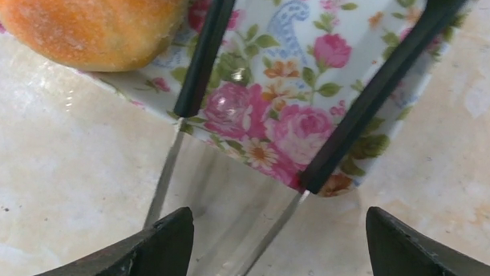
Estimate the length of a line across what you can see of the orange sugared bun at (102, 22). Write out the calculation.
Physical size ≈ 5.3 cm
Edges: (1, 22), (180, 22)
Size in the image = 180 − 1 = 179 px
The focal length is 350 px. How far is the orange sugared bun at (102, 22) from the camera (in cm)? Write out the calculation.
Distance = focal length × physical size ÷ size in the image = 350 × 5.3 ÷ 179 = 10.4 cm
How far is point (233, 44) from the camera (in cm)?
14.0
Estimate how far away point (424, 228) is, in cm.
16.7
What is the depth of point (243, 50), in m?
0.141
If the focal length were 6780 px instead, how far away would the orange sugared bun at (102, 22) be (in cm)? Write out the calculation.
Distance = focal length × physical size ÷ size in the image = 6780 × 5.3 ÷ 179 = 200.7 cm
